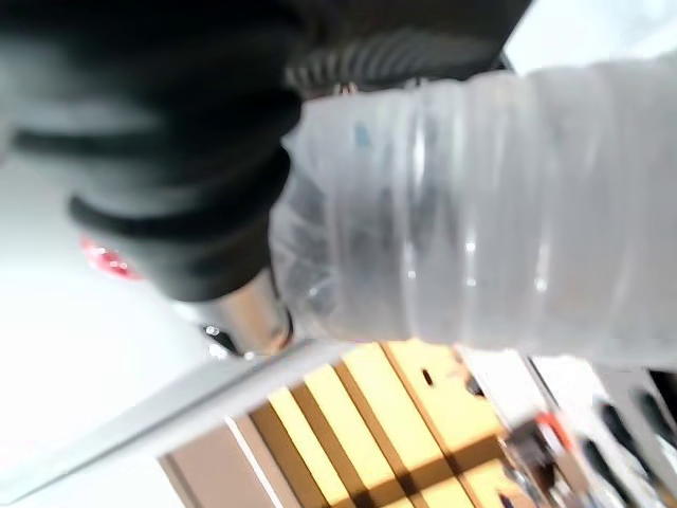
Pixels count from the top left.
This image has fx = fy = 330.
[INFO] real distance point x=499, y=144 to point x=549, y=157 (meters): 0.013
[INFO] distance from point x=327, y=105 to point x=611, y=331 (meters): 0.101
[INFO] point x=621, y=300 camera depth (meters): 0.090
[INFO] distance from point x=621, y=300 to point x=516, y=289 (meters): 0.026
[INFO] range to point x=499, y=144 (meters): 0.087
